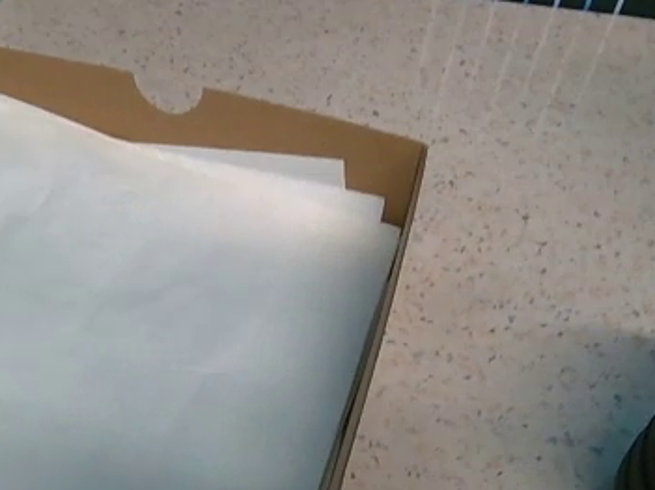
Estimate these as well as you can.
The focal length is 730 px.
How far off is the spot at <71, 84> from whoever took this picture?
30 cm
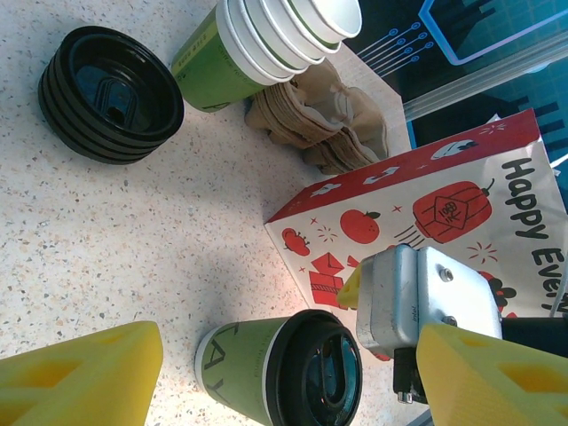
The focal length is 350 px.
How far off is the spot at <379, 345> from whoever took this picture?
13 cm
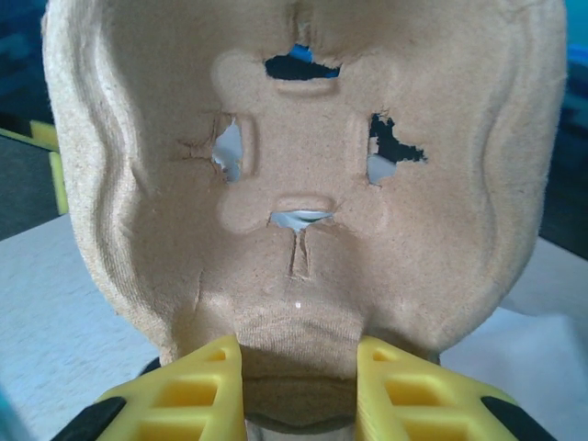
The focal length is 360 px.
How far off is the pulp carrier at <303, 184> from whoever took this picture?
12 cm
